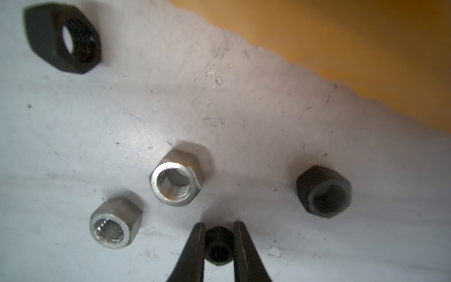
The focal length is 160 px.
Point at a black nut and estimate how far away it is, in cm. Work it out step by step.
Location: (320, 185)
Edges: (315, 214), (331, 169)
Size in the image = √((331 − 315)² + (214 − 169)²) = 48 px
True size ≈ 2.2 cm
Depth = focal length × true size ÷ size in the image = 160 × 2.2 ÷ 48 = 7.3 cm
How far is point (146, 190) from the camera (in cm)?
9.3
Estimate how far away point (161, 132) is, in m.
0.082
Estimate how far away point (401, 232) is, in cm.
8.9
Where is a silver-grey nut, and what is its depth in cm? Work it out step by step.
Location: (114, 222)
Edges: (95, 209), (135, 236)
Size in the image = √((135 − 95)² + (236 − 209)²) = 48 px
True size ≈ 2.6 cm
Depth = focal length × true size ÷ size in the image = 160 × 2.6 ÷ 48 = 8.7 cm
